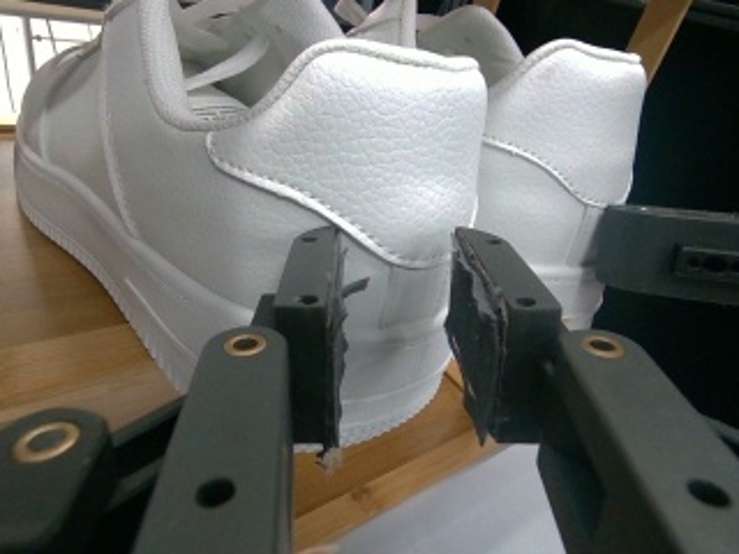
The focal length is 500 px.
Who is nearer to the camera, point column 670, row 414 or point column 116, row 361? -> Point column 670, row 414
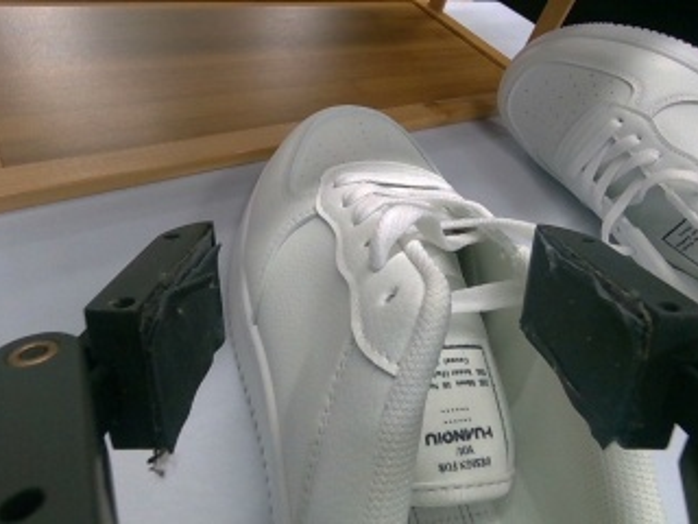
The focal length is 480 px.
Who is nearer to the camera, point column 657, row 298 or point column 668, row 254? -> Point column 657, row 298
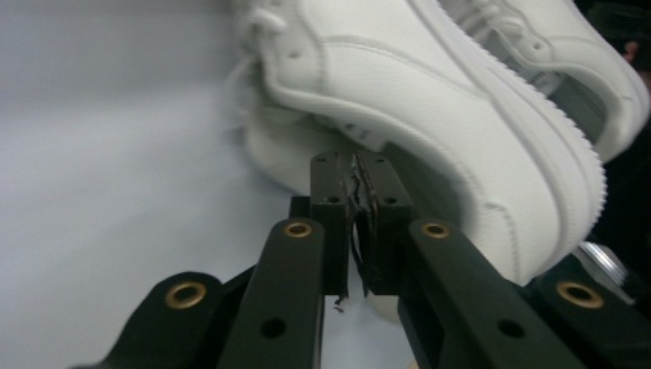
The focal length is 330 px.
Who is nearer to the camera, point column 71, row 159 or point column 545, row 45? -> Point column 71, row 159
